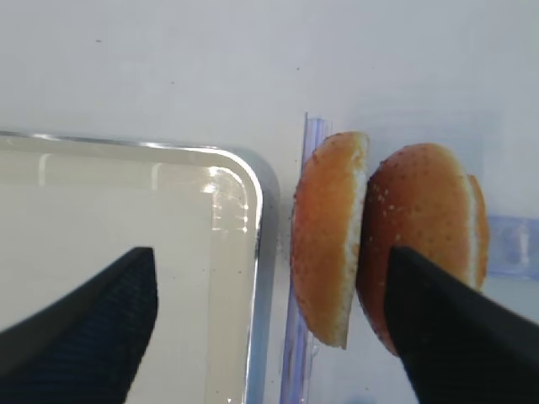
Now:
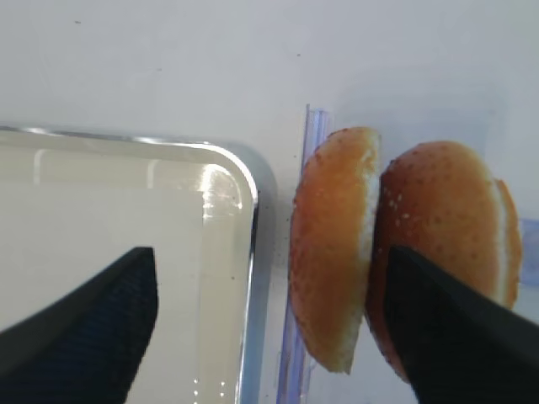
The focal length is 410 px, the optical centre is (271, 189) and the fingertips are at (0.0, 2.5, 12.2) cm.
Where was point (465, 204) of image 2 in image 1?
[440, 194]
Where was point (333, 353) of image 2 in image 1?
[329, 326]
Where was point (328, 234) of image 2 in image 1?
[322, 221]
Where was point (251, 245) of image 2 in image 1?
[256, 242]
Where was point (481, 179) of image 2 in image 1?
[454, 174]
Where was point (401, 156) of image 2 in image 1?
[389, 158]
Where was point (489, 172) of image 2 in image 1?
[463, 168]
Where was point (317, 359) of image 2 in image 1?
[315, 335]
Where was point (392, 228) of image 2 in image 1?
[381, 218]
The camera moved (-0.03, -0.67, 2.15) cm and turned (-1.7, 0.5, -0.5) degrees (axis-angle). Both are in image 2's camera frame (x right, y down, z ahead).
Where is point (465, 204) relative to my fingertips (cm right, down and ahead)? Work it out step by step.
In image 1: (440, 194)
Lens distortion: small
Corrected for the turn = (440, 194) rotated by (1.7, -0.5, 0.5) degrees = (436, 183)
Shift in x = 436 - 465 = -29 px
Pixels from centre = 436 - 271 = 165 px
Depth = (focal length * move right - pixels from centre * move ahead) / shift = (410 * (-0.03) - 165 * 2.15) / (-29) = (-12.3 - 354.75) / (-29) = -367.05 / (-29) = 12.7 cm
Right of the camera = (x - centre x) * depth / focal length = (465 - 271) * 12.7 / 410 = 6.0 cm
Down from the camera = (y - centre y) * depth / focal length = (204 - 189) * 12.7 / 410 = 0.5 cm
From the fingertips = (right, down, depth) - fingertips = (6.0, 0.5, 12.7) - (0.0, 2.5, 12.2) = (6.0, -2.0, 0.5) cm
Would the fingertips close on that exact spot? no
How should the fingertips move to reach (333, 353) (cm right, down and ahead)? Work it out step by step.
In image 1: (329, 326)
Lens distortion: small
Corrected for the turn = (329, 326) rotated by (1.7, -0.5, 0.5) degrees = (324, 313)
Shift in y = 313 - 353 = -40 px
Pixels from centre = 313 - 189 = 124 px
Depth = (focal length * move down - pixels from centre * move ahead) / shift = (410 * (-0.67) - 124 * 2.15) / (-40) = (-274.7 - 266.6) / (-40) = -541.3 / (-40) = 13.5 cm
Right of the camera = (x - centre x) * depth / focal length = (333 - 271) * 13.5 / 410 = 2.0 cm
Down from the camera = (y - centre y) * depth / focal length = (353 - 189) * 13.5 / 410 = 5.4 cm
From the fingertips = (right, down, depth) - fingertips = (2.0, 5.4, 13.5) - (0.0, 2.5, 12.2) = (2.0, 2.9, 1.3) cm
Would the fingertips close on that exact spot? no
